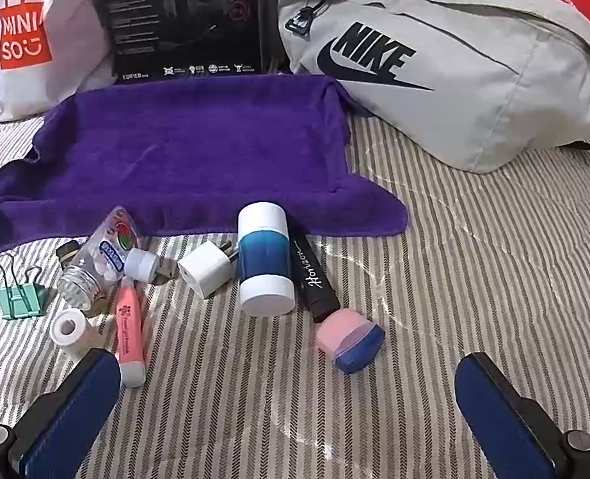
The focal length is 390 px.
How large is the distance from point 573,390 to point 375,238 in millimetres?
198

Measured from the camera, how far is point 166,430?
210mm

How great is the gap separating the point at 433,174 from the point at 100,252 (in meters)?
0.305

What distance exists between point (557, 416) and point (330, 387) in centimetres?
16.2

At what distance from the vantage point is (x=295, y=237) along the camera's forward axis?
0.983ft

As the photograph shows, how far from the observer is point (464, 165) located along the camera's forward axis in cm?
36.3

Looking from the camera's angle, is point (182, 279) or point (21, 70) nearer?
point (182, 279)

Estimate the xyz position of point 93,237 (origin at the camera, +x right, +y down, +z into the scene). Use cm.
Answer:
(-14.7, -0.1, 26.1)

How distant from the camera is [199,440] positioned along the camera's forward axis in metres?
0.207

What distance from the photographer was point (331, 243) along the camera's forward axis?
1.009 feet

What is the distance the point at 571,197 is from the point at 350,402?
0.327 m

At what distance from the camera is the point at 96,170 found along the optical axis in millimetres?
371

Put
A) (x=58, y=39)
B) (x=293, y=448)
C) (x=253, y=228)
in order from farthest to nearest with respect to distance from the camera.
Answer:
(x=58, y=39)
(x=253, y=228)
(x=293, y=448)

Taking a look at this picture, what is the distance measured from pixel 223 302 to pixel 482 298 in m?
0.192

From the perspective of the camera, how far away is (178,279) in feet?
0.945

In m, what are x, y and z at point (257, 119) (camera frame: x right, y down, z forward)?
(-0.041, -0.131, 0.417)

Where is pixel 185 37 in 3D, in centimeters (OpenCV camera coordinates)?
(-14.1, -26.3, 45.0)

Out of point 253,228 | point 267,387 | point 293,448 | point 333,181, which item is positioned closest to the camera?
point 293,448

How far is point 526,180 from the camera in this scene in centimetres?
36.4

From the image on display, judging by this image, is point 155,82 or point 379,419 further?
point 155,82

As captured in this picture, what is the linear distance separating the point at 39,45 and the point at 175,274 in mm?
365

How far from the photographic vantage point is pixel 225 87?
42.7 cm

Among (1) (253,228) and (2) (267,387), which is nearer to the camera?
(2) (267,387)
